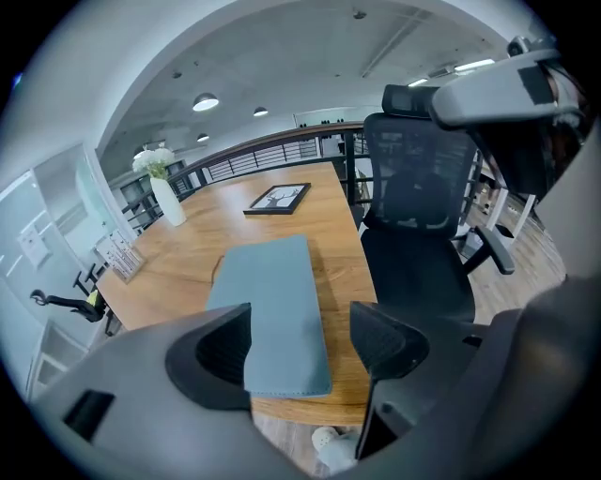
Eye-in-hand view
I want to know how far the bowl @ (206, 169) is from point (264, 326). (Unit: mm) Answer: no bowl in this image
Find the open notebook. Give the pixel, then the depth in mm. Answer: no open notebook in this image
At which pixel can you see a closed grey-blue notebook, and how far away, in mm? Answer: (273, 305), 160 mm
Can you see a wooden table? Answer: yes
